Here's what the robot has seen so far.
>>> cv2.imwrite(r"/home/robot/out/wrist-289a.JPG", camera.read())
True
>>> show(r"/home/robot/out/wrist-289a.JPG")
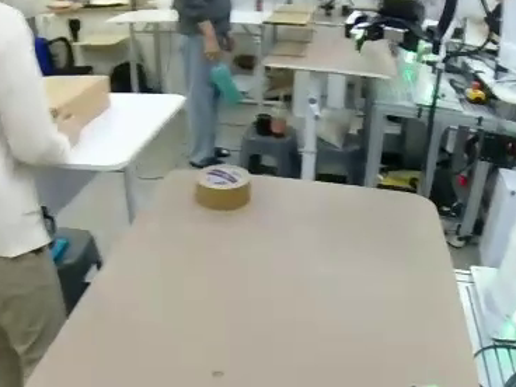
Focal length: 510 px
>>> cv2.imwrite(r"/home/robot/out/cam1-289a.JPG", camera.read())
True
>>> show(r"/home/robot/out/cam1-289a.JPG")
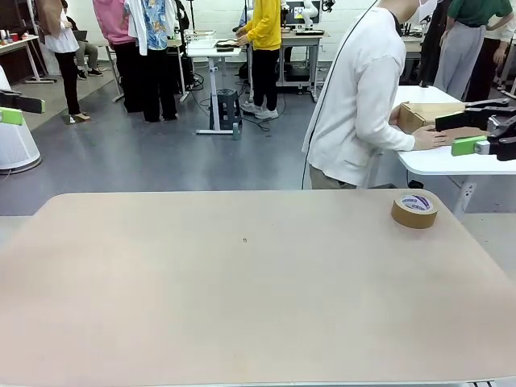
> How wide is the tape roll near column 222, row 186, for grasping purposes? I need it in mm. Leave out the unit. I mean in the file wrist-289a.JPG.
107
